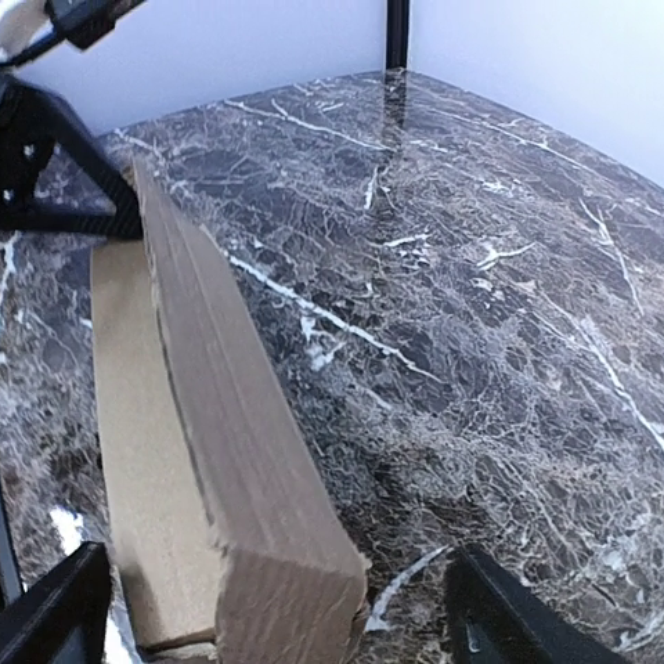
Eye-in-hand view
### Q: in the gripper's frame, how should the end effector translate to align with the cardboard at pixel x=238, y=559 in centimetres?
Left: 0.8 centimetres, up: 1.3 centimetres

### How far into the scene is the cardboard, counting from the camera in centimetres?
Approx. 8.3 centimetres

